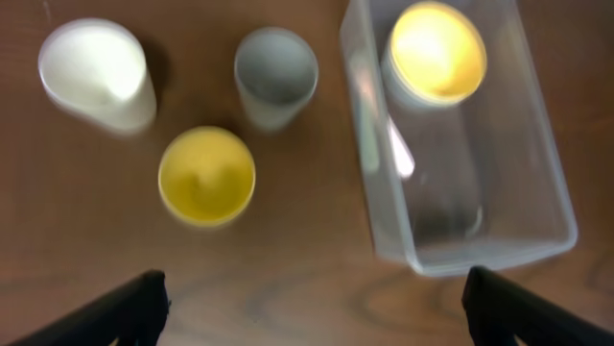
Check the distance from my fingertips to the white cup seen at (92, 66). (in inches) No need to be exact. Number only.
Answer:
12
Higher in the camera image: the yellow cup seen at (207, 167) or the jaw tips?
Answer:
the yellow cup seen at (207, 167)
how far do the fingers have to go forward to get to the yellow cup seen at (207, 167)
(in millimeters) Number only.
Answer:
222
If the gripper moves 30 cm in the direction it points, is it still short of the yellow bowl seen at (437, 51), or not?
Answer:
yes
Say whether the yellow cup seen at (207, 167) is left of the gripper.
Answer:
yes
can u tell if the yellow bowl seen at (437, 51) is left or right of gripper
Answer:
right
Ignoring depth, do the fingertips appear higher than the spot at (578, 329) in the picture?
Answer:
yes
